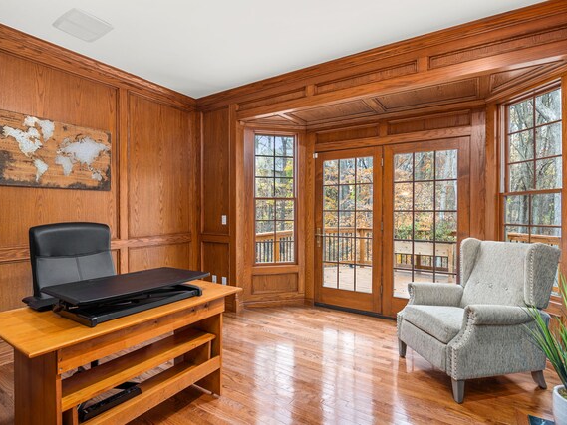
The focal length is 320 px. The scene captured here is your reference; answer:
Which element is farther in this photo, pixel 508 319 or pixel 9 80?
pixel 9 80

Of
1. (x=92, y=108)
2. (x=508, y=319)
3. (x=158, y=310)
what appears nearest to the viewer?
(x=158, y=310)

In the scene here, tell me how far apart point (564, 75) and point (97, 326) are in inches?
146

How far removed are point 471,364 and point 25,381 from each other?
2.59 meters

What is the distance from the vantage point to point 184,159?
4316mm

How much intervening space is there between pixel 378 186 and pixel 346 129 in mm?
867

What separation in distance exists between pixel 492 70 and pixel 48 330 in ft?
11.1

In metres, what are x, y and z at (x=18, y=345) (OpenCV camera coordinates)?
(-1.05, 0.53, 1.29)

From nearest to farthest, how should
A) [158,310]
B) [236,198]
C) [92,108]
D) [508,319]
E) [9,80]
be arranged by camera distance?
[158,310] → [508,319] → [9,80] → [92,108] → [236,198]

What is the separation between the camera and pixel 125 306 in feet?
5.57

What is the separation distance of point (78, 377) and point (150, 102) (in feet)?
10.4

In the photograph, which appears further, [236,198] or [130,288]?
[236,198]

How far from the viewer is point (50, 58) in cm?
297

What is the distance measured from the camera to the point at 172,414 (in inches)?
81.2

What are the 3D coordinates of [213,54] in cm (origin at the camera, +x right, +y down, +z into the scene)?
(-67, -153, 313)

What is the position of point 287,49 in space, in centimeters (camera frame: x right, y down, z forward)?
(4, -153, 303)

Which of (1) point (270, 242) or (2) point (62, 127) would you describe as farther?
(1) point (270, 242)

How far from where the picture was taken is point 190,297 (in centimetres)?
202

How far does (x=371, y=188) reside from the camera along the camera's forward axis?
405cm

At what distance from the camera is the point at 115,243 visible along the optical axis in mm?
3497

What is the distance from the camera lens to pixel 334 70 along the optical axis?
10.7 ft

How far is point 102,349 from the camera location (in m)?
1.56

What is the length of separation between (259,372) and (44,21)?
3287mm
